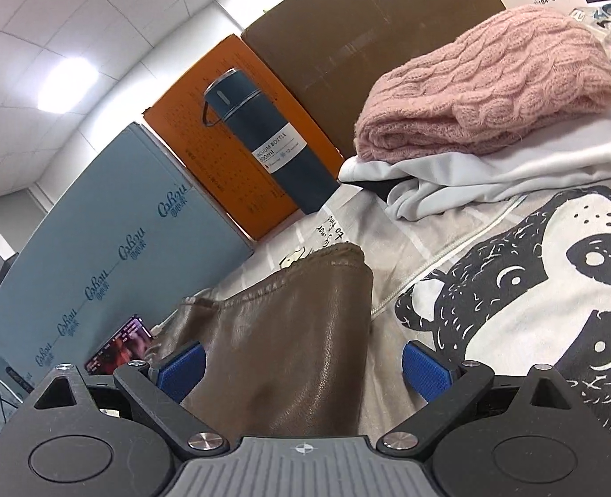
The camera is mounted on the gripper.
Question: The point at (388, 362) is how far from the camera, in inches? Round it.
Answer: About 6 inches.

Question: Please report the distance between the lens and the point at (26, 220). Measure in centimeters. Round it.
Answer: About 282 centimeters.

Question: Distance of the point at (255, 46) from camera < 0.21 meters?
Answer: No.

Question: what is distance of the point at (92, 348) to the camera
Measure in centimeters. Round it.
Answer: About 44 centimeters.

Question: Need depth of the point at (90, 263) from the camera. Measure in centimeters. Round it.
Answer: About 42 centimeters.

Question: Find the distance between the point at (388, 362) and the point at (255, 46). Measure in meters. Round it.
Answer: About 0.47 meters.

